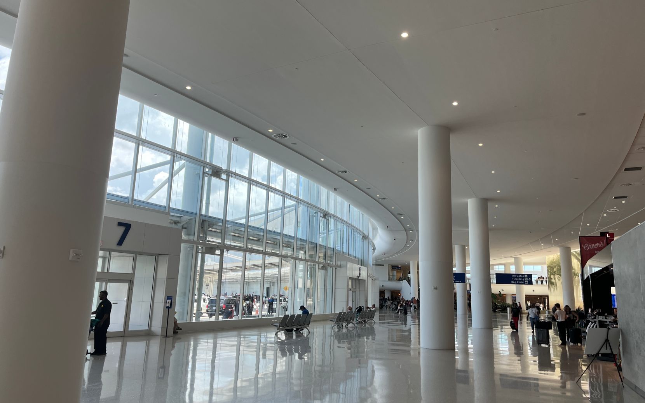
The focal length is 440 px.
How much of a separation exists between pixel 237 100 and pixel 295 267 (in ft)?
44.6

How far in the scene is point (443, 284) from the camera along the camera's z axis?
1131cm

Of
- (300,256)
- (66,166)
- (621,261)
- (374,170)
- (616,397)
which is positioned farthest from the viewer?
(300,256)

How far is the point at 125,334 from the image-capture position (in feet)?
42.6

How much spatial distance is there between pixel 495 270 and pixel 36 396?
7169 centimetres

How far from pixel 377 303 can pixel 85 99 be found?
5148cm

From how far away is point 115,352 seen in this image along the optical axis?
973 cm

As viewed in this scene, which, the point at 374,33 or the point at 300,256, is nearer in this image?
the point at 374,33

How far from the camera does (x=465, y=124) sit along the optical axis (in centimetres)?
1198

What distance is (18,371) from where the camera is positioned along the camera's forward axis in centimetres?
330

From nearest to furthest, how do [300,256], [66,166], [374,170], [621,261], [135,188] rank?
[66,166], [621,261], [135,188], [374,170], [300,256]

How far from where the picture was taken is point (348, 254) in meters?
31.3

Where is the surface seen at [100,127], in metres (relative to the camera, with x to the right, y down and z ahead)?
(-2.02, -0.68, 3.98)

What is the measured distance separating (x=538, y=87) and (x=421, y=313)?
6146mm

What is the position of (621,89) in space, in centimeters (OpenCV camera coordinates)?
(657, -247, 959)

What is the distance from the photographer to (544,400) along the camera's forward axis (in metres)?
6.04

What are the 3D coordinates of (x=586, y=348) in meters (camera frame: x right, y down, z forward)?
(4.57, 2.54, 7.55)

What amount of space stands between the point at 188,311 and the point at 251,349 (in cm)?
592

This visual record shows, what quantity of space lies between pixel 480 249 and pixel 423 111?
11426mm

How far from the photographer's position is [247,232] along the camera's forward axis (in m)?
19.3

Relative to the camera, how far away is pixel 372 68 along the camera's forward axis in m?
9.06

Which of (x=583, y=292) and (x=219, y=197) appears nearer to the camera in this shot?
(x=219, y=197)

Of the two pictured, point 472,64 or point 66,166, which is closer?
point 66,166
